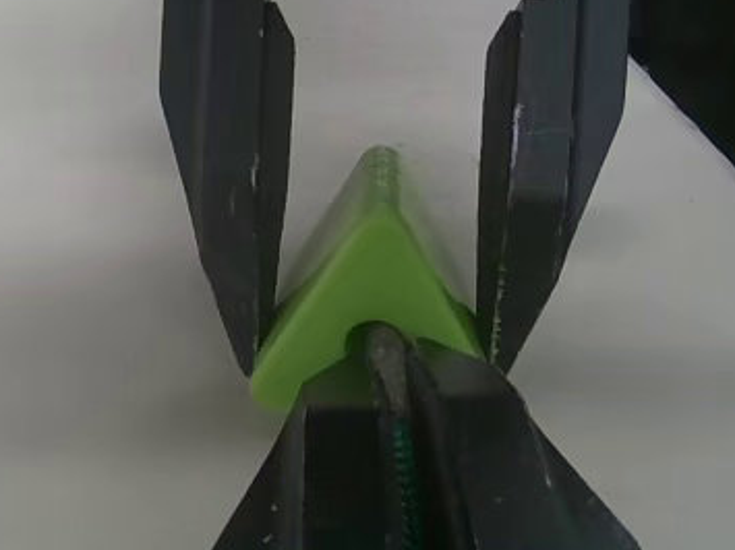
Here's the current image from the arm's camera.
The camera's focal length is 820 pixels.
Q1. How far away does the spot at pixel (40, 375) sit from the point where this was shot? No need to be exact.
A1. 5 in

Q2. what is distance of the spot at pixel (630, 489) to the camera
No need to be exact.
A2. 4 in

Q3. If I'm looking through this camera, how far away is the spot at pixel (137, 367)? No need to be exact.
A3. 5 in

Q4. Quick one: the spot at pixel (253, 509) nearer the lens than the spot at pixel (642, 474)?
A4. Yes

Q5. Say whether the spot at pixel (599, 96) is located less than 6 in from the camera that shot this.
A5. Yes

